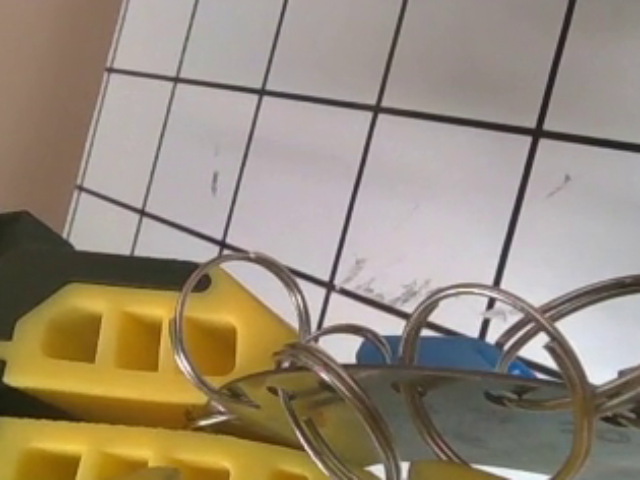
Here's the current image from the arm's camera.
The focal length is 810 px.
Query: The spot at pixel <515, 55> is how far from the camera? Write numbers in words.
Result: Fifteen inches.
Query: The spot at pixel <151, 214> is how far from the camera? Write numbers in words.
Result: Twenty-three inches.
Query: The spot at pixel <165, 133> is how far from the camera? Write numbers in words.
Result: Twenty-three inches.
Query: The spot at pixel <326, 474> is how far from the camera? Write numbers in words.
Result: Five inches.
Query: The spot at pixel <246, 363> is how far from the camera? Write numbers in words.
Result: Five inches.
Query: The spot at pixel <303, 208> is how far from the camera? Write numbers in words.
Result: Eighteen inches.
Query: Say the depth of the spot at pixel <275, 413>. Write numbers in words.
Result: Five inches.
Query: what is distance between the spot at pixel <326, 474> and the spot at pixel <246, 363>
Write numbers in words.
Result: One inch.
